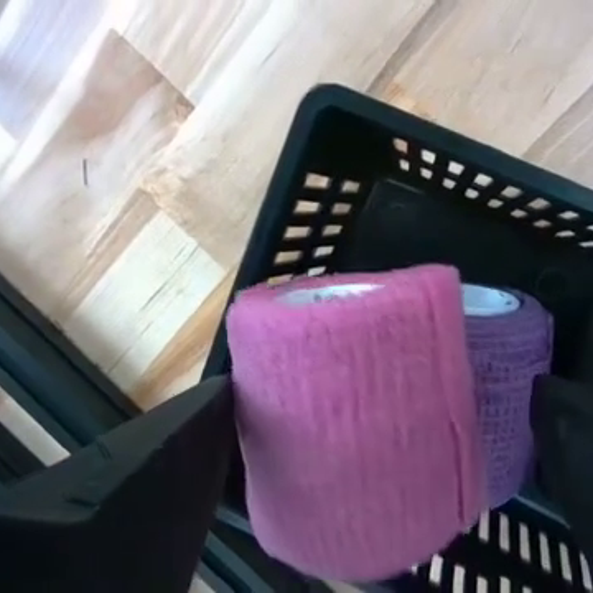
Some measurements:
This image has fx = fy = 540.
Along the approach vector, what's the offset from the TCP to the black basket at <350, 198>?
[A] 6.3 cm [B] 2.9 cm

[A]

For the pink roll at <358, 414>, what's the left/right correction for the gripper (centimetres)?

0.6 cm to the left

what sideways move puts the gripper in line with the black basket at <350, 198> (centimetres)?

0.7 cm to the left

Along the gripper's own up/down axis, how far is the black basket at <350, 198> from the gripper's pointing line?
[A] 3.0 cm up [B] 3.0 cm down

[A]

